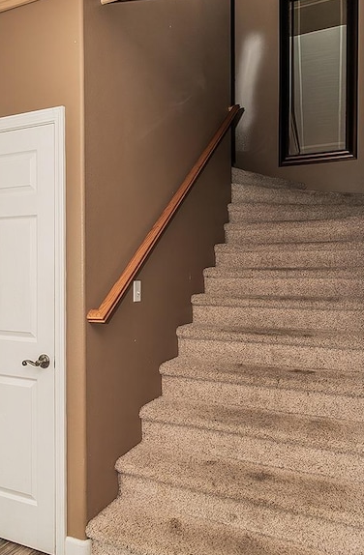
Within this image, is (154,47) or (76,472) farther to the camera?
(154,47)

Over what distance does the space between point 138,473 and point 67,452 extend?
36cm

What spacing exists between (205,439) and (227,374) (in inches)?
15.6

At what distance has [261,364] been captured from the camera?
2.91 metres

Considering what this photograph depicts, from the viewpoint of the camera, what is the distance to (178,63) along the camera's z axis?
320 centimetres

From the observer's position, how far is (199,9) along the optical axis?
359cm

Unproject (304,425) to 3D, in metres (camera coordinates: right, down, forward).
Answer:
(0.57, 0.70, 2.48)

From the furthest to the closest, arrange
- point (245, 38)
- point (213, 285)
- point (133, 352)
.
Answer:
point (245, 38) → point (213, 285) → point (133, 352)

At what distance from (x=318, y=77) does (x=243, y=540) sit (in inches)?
163

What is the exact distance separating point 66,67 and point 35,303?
108cm

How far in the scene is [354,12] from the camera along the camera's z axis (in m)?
4.66

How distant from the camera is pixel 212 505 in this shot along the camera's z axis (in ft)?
7.66

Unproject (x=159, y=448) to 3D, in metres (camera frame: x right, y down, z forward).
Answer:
(-0.11, 0.86, 2.70)

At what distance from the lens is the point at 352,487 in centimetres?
221

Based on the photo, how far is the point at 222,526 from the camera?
2.26 m

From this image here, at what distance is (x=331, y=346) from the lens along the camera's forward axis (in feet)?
9.09

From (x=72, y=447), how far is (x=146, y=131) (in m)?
1.63

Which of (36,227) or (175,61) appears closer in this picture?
(36,227)

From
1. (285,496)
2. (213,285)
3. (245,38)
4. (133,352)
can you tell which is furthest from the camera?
(245,38)

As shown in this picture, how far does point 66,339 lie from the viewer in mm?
2404

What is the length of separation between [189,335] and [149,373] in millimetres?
405

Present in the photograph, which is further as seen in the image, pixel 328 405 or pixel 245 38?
pixel 245 38

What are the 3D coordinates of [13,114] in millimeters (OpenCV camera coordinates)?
(-801, -774, 2538)
